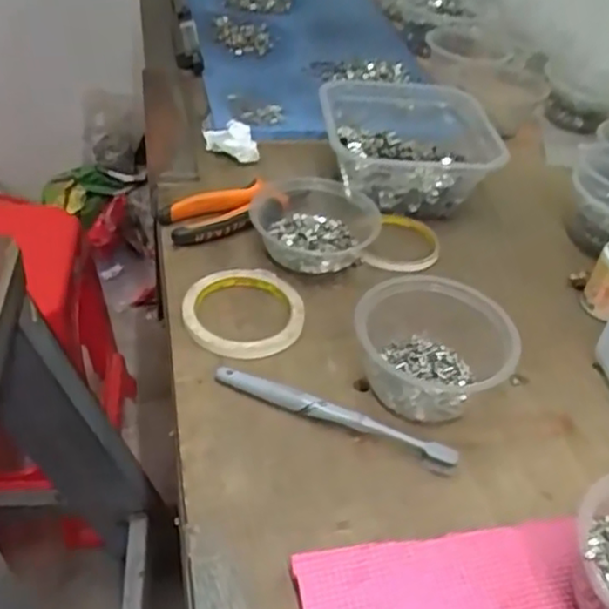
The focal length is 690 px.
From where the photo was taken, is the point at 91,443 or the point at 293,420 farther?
the point at 91,443

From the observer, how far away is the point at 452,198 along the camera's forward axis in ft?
2.194

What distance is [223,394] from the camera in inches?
19.69

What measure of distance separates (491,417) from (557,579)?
0.133 metres

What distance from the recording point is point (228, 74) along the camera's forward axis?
34.32 inches

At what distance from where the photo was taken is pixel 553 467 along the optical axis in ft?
1.570

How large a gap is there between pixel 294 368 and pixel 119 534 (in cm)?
61.2

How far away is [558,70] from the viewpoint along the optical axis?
2.934 ft

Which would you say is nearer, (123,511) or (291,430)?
(291,430)

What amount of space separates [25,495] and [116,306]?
581 mm

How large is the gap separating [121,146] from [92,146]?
4.58 inches

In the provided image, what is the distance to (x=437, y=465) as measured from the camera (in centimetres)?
46.7

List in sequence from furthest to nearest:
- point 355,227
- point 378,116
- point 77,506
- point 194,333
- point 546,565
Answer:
1. point 77,506
2. point 378,116
3. point 355,227
4. point 194,333
5. point 546,565

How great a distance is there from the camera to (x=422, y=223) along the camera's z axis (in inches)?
26.46

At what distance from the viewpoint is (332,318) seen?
0.563 m

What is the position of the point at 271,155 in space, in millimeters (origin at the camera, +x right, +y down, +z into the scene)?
(-37, -168, 779)

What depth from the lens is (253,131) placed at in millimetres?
746

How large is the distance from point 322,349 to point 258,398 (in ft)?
0.234

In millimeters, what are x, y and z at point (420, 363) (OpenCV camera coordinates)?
(88, 45, 525)

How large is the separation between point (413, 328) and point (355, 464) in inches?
5.28

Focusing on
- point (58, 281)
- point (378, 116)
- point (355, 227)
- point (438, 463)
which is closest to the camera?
point (438, 463)

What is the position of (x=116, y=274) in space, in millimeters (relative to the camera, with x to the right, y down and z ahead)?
(-427, -67, 1573)

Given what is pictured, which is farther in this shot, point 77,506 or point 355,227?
point 77,506
